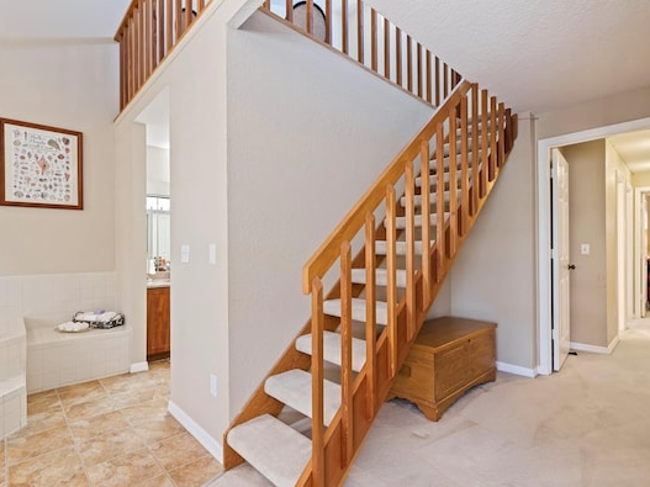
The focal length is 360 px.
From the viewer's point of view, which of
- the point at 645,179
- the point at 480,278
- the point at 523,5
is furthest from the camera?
the point at 645,179

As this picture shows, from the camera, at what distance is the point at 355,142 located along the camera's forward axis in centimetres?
263

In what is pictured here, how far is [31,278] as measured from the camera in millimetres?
3071

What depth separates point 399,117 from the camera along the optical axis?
10.1 ft

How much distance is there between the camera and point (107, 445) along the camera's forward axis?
6.52 ft

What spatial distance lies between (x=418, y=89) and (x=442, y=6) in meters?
1.79

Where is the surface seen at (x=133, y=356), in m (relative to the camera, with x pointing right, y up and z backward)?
(-1.77, -1.05, -3.19)

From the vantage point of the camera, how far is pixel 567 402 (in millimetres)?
2638

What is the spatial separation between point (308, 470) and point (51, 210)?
10.7 ft

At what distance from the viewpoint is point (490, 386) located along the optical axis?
2.91 m

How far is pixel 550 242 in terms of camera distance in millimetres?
3214

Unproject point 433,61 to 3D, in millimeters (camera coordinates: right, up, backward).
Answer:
(1127, 1919, -3890)

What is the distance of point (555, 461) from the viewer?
1923 millimetres

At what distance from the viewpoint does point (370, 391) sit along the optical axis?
5.66 ft

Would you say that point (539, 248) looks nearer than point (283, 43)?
No

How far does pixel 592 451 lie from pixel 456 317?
1517 millimetres

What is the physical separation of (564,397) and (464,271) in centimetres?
124

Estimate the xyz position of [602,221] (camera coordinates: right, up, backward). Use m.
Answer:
(2.79, 0.22, -3.84)

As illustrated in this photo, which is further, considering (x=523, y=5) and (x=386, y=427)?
(x=386, y=427)

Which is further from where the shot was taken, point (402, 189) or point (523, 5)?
point (402, 189)

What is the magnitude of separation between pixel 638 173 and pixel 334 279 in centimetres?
581

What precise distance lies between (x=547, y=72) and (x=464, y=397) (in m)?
2.29

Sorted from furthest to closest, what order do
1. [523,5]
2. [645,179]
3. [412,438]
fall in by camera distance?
[645,179], [412,438], [523,5]
